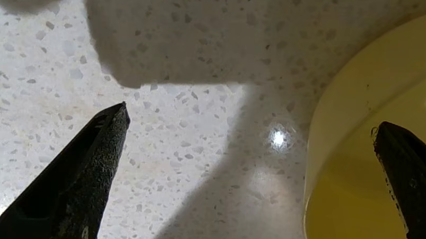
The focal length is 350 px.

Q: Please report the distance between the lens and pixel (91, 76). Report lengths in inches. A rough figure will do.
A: 6 in
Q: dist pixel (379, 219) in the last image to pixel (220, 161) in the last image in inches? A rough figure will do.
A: 3 in
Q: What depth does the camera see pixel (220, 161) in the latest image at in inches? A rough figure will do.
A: 7 in
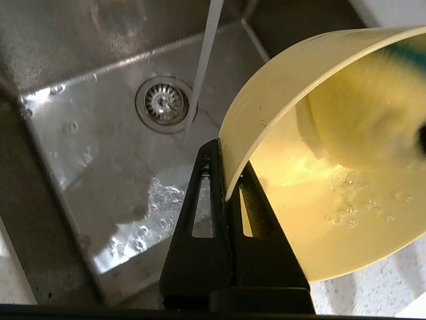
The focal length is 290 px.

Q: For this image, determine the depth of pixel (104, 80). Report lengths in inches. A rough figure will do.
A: 20 in
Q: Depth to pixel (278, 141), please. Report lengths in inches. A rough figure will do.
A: 7 in
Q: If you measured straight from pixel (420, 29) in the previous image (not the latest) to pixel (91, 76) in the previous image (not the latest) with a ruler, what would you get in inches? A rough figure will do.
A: 5 in
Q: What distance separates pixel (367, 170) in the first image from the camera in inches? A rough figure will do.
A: 7 in
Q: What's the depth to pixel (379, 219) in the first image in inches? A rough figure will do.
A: 6 in
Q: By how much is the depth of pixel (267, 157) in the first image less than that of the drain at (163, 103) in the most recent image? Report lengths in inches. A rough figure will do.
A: 15 in
